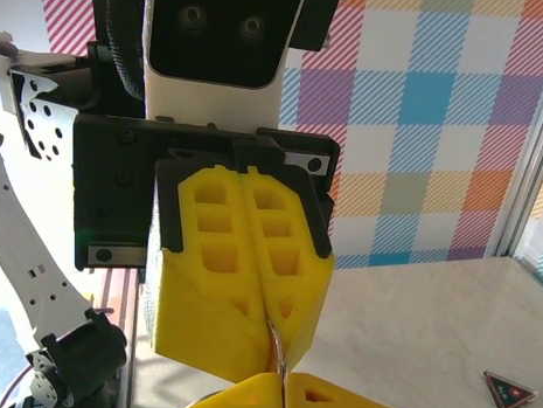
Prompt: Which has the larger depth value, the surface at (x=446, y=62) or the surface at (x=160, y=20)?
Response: The surface at (x=446, y=62).

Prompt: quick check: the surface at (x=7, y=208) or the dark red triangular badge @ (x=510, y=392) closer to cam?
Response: The surface at (x=7, y=208).

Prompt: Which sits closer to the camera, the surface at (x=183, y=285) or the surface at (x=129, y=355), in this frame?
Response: The surface at (x=183, y=285).

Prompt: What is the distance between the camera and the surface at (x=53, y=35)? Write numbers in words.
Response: Twenty-four inches.

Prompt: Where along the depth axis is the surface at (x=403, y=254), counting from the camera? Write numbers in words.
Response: Thirty-six inches.

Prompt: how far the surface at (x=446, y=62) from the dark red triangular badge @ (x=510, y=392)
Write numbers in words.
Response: Twenty inches.

